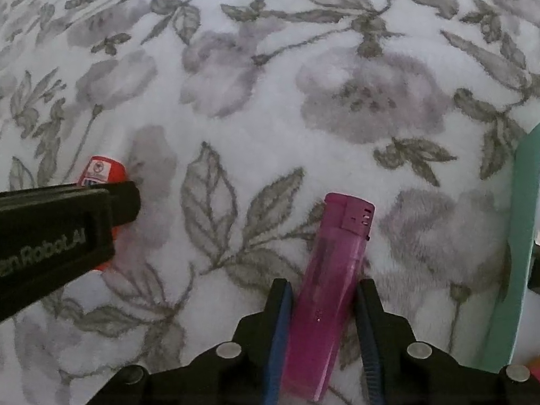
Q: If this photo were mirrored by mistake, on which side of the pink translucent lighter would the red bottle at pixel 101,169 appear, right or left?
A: right
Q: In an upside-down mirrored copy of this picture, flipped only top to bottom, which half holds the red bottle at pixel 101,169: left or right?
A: left
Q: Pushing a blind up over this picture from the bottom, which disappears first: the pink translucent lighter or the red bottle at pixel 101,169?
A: the pink translucent lighter
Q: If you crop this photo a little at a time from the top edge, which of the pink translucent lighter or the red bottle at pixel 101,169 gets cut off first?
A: the red bottle
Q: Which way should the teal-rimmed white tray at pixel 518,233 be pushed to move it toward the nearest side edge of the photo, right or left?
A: right
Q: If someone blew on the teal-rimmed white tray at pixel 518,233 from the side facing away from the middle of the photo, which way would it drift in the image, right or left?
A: left
